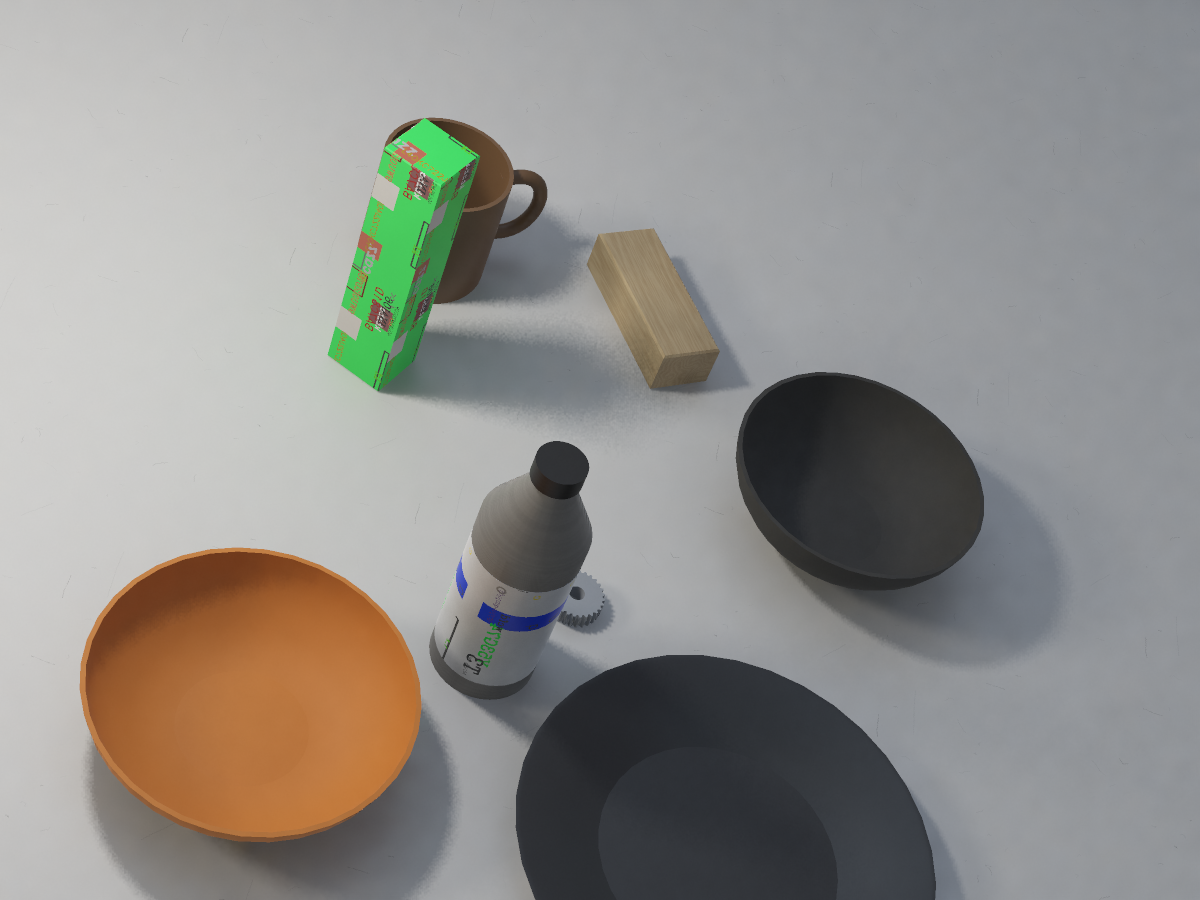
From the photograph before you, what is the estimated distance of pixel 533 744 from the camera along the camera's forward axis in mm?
1245

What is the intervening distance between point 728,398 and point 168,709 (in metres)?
0.471

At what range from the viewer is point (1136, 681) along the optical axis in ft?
4.710

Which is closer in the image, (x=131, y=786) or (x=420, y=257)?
(x=131, y=786)

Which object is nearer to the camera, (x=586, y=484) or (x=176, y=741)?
(x=176, y=741)

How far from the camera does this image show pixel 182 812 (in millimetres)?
1161

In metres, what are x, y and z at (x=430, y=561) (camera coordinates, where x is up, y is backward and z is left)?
(-0.069, -1.336, 0.105)

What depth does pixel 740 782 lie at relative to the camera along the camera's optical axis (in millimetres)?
1291

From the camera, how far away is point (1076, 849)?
1.334 meters

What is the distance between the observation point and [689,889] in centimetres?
123.5

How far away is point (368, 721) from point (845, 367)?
49.0cm

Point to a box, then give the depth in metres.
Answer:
(402, 252), 1.323 metres

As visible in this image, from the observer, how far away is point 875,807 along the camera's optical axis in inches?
50.91

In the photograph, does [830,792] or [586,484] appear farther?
[586,484]

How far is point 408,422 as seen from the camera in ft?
4.601

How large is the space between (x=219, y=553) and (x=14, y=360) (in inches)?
8.46

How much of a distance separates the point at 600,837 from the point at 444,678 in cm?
13.3

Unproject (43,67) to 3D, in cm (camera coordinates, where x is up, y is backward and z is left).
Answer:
(26.8, -151.6, 39.0)
